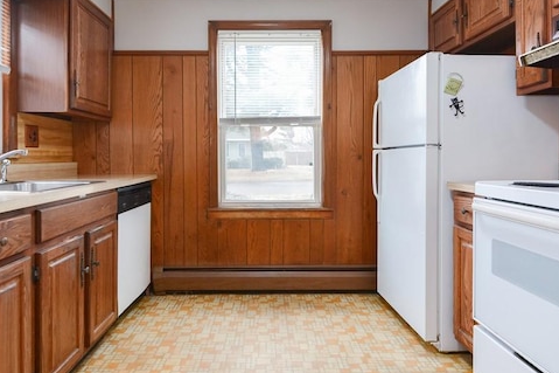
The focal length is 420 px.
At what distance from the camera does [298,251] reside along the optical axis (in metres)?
3.32

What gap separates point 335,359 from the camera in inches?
86.4

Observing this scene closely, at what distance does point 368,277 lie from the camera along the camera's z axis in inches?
128

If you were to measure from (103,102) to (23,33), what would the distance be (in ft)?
2.24

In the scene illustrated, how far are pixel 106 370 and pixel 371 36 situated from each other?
2.86 metres

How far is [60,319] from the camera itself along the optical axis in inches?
70.2

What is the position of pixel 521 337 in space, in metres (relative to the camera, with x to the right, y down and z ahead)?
(0.87, 0.54, 1.55)

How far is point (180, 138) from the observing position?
324 centimetres

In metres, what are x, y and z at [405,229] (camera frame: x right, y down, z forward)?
(0.75, 0.25, 2.51)

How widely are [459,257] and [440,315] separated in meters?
0.34

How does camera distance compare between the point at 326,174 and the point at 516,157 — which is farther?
the point at 326,174

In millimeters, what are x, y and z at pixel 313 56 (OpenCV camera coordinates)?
(265, -1023, 3258)

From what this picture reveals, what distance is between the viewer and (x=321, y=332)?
2.52m

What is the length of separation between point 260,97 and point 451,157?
1.59 metres

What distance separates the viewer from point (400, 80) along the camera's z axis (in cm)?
251

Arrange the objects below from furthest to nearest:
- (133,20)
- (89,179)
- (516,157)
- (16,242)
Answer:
(133,20), (89,179), (516,157), (16,242)

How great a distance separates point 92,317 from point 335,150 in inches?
80.3

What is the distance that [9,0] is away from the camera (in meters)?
2.39

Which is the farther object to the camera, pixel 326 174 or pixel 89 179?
pixel 326 174

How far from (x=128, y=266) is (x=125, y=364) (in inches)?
28.2

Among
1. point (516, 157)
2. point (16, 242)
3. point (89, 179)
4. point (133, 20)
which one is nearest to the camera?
point (16, 242)

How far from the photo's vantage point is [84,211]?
1.99 metres
